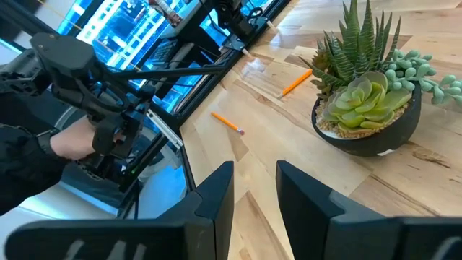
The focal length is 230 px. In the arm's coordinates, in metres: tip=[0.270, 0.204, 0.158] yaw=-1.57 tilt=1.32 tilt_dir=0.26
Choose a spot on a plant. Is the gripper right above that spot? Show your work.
Plant: at (362, 107)
Going straight down, the gripper lands: below the image
Offset right in the image ≈ 0.048 m
Offset up in the image ≈ 0.097 m
Image right, in the arm's axes = (cos(yaw), sin(yaw)) = (cos(-1.57), sin(-1.57)) = (0.001, -1.000)
Image up, in the arm's axes = (-sin(yaw), cos(yaw)) = (1.000, 0.001)
Move = offset right × image right + offset up × image up = 0.048 × (0.001, -1.000) + 0.097 × (1.000, 0.001) = (0.097, -0.048) m
Target = tip + move = (0.270, 0.204) + (0.097, -0.048) = (0.367, 0.156) m
Distance to move = √(0.097² + (-0.048)²) = 0.108 m
Lined up (within 0.02 m)? 0.108 ≥ 0.02, so no
